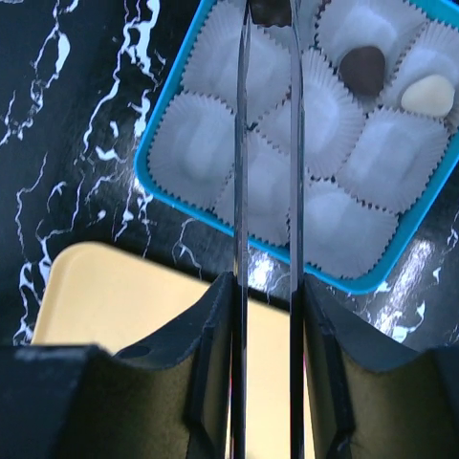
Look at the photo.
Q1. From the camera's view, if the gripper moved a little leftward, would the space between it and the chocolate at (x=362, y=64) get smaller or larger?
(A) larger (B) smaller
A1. A

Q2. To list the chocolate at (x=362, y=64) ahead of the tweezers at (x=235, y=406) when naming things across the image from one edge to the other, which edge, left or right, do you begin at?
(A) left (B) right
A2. B

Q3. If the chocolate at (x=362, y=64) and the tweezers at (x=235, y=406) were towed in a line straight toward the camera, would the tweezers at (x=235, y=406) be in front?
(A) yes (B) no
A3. A

